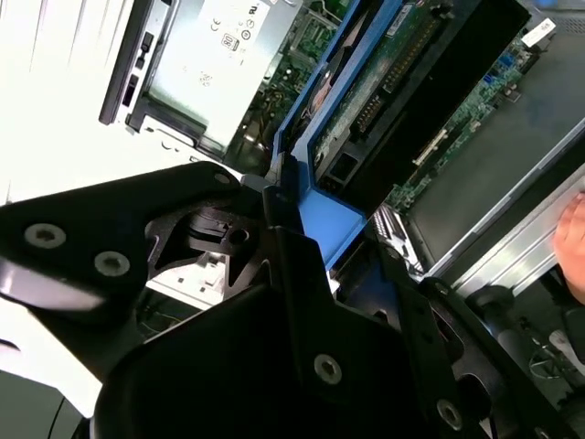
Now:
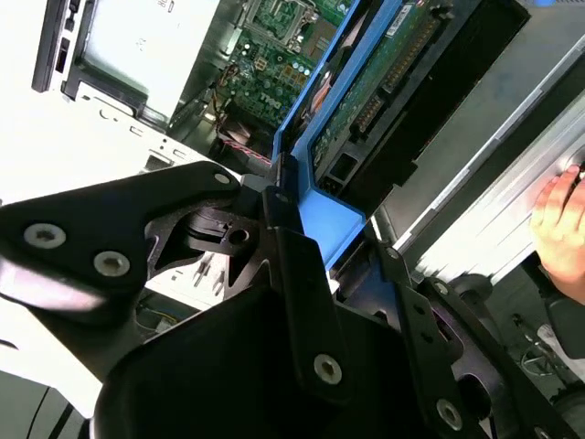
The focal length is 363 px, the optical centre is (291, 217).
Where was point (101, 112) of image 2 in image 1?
[162, 143]
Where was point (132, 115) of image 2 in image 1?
[192, 146]
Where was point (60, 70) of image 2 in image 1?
[127, 104]
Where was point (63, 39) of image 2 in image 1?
[132, 76]
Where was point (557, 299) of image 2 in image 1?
[573, 308]
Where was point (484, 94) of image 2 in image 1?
[518, 119]
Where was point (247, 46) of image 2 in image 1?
[288, 71]
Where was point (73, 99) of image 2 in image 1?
[137, 131]
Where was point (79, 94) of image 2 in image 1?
[143, 126]
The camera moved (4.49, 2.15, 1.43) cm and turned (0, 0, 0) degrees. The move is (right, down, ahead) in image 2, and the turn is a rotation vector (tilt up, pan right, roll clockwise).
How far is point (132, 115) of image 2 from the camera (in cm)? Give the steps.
Match in image 1: (192, 146)
Lens distortion: small
Without the rotation = (192, 146) rotated by (0, 0, 0) degrees = (192, 146)
Disparity in x = 192 - 132 = 60 px
Pixels from centre = 192 - 291 = -99 px
Depth = (focal length * move right - pixels from centre * move ahead) / disparity = (363 * 4.49 - (-99) * 1.43) / 60 = (1629.87 - (-141.57)) / 60 = 1771.44 / 60 = 29.5 cm
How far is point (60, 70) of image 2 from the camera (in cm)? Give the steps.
Match in image 1: (127, 104)
Lens distortion: small
Without the rotation = (127, 104) rotated by (0, 0, 0) degrees = (127, 104)
Disparity in x = 127 - 60 = 67 px
Pixels from centre = 127 - 291 = -164 px
Depth = (focal length * move right - pixels from centre * move ahead) / disparity = (363 * 4.49 - (-164) * 1.43) / 67 = (1629.87 - (-234.52)) / 67 = 1864.39 / 67 = 27.8 cm
